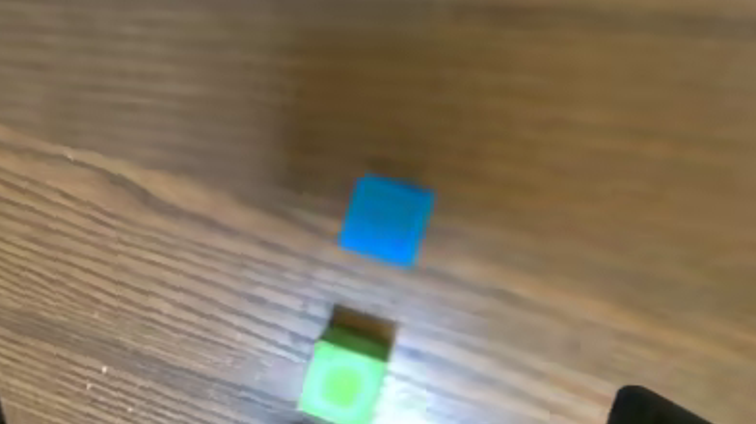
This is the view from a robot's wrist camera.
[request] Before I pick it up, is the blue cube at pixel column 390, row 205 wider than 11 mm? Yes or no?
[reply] Yes
